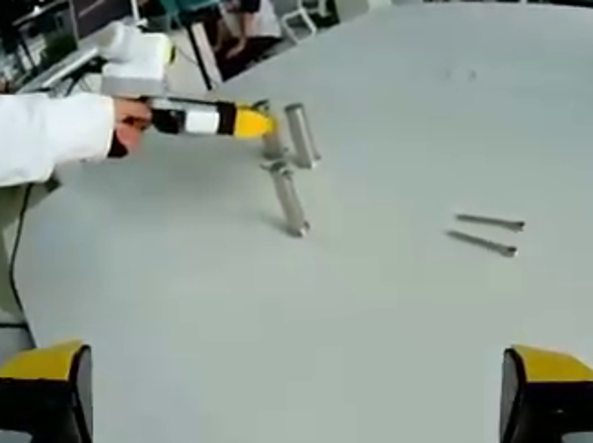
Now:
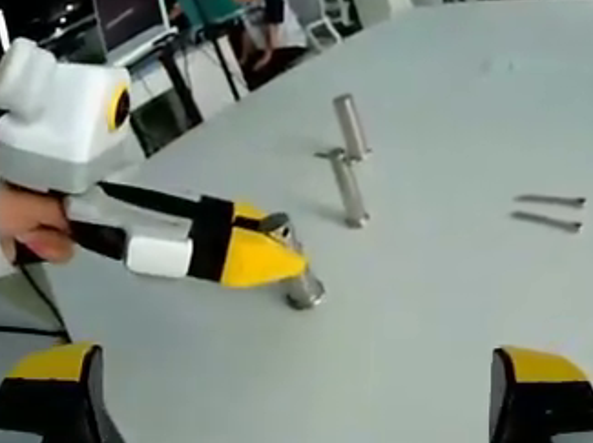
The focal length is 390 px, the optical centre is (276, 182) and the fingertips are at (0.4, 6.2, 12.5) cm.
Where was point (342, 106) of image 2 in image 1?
[292, 114]
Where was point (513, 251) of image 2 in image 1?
[444, 271]
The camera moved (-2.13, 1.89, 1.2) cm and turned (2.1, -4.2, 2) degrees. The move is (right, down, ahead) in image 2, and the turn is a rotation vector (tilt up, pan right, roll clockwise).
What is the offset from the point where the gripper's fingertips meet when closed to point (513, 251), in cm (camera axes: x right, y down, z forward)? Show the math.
In image 1: (444, 271)
Lens distortion: too large to triangulate
Estimated depth ≈ 21.0 cm
Right of the camera ≈ 14.9 cm
Down from the camera ≈ 4.4 cm
From the fingertips = (right, down, depth) − fingertips = (14.9, 4.4, 21.0) − (0.4, 6.2, 12.5) = (14.5, -1.8, 8.5) cm
If I closed now, would that point be between the fingertips? no
